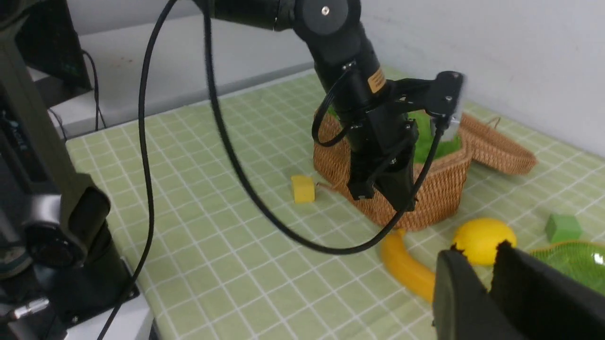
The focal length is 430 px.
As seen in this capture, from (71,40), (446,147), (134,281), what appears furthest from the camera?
(71,40)

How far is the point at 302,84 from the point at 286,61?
0.477 ft

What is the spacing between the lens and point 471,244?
597 millimetres

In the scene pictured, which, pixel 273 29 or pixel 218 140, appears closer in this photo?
pixel 273 29

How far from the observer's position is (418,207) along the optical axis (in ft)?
2.096

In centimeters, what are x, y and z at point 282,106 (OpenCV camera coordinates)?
(-7.2, -17.3, 103.9)

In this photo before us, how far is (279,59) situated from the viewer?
1256mm

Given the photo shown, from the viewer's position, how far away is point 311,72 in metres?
1.198

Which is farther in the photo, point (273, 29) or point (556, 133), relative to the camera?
point (556, 133)

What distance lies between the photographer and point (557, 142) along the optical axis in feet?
2.934

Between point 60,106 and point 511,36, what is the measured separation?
105.3cm

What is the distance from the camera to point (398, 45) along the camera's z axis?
3.873ft

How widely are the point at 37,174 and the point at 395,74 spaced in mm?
956

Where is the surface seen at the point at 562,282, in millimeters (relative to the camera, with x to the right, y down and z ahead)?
(53, 22, 91)

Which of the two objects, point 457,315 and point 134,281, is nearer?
point 457,315

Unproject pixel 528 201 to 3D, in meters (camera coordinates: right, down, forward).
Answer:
(0.371, 0.042, 0.740)

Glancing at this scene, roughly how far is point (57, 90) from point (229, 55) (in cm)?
46.7

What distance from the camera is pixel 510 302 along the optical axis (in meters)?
0.098

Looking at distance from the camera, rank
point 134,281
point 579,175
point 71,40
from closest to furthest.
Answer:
point 134,281 < point 579,175 < point 71,40

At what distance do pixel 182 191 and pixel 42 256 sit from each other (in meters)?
0.306

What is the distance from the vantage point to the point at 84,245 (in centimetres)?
47.8

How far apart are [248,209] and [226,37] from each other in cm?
88.1

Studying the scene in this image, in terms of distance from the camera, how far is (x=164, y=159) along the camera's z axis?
854 millimetres
